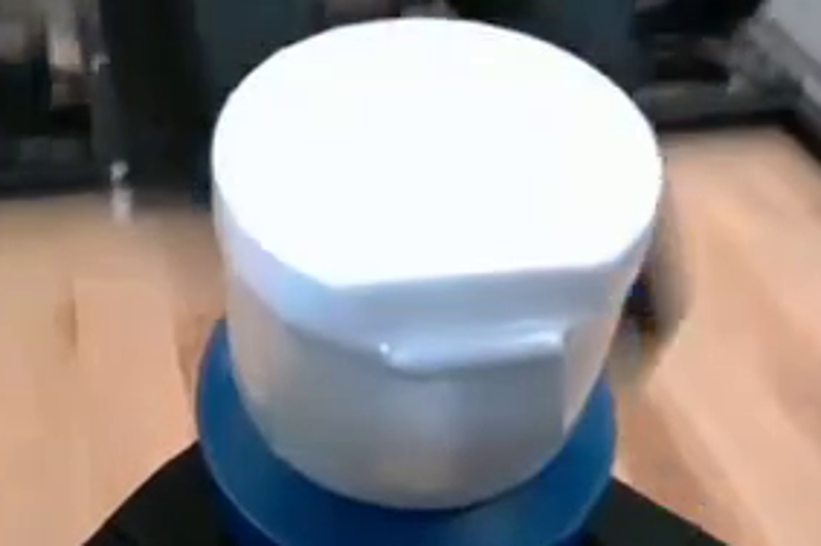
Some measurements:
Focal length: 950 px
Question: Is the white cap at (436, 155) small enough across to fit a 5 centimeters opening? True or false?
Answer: True.

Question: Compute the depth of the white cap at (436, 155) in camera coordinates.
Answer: 6.2 centimeters.

